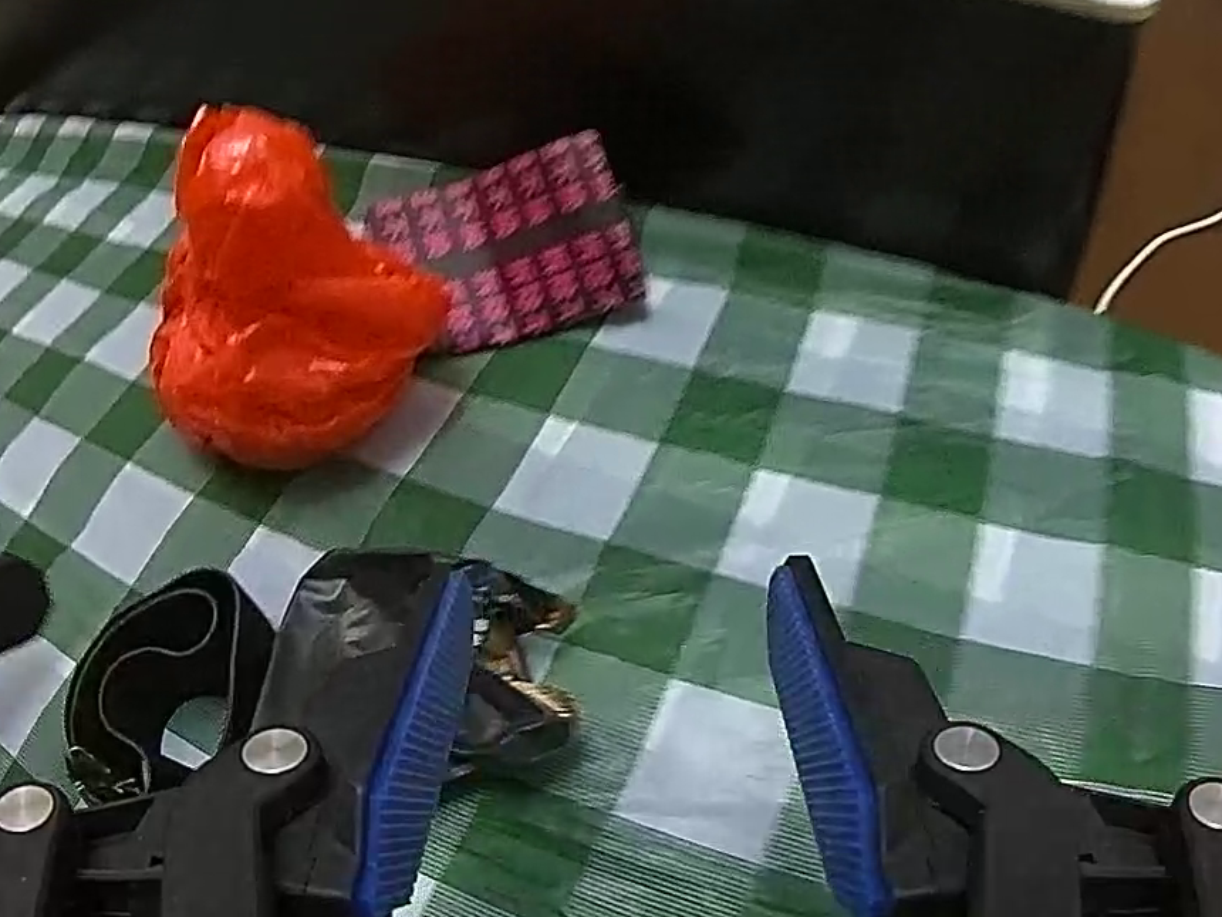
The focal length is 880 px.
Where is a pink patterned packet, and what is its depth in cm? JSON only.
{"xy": [526, 253], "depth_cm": 25.1}
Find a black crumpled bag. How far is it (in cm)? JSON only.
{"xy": [364, 603], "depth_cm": 17.5}
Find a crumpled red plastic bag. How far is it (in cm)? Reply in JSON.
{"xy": [272, 330], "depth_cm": 19.2}
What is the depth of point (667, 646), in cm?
18.3
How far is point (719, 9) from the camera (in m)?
0.220
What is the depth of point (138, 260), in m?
0.311
